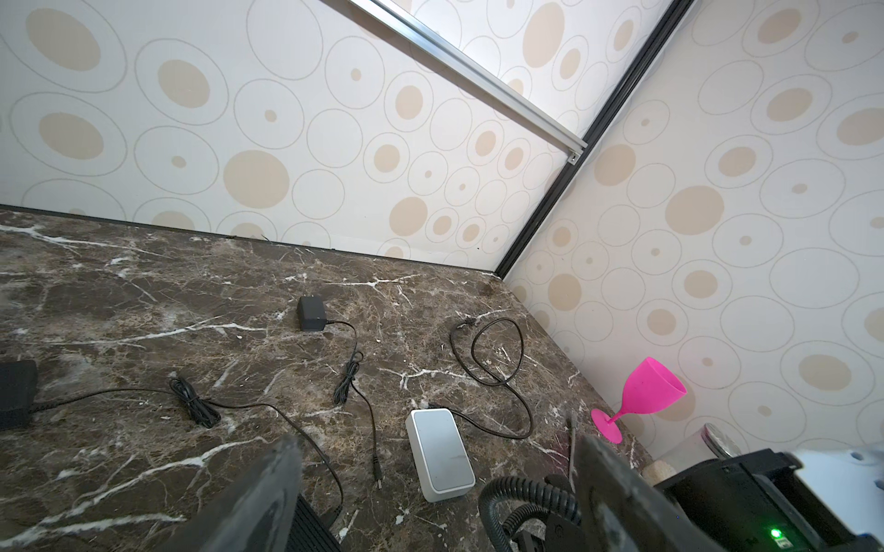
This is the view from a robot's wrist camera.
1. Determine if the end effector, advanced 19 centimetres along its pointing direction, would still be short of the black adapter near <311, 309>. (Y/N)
Y
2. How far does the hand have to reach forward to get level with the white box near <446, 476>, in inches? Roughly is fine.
7 inches
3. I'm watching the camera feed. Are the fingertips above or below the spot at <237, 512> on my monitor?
Above
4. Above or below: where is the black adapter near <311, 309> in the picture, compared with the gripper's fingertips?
Above
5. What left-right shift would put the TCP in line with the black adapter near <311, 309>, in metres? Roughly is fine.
0.19 metres left
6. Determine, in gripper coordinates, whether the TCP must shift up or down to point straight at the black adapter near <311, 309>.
Down
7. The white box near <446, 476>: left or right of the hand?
Right
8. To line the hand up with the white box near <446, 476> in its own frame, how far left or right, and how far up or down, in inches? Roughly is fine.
1 inch right, 12 inches down
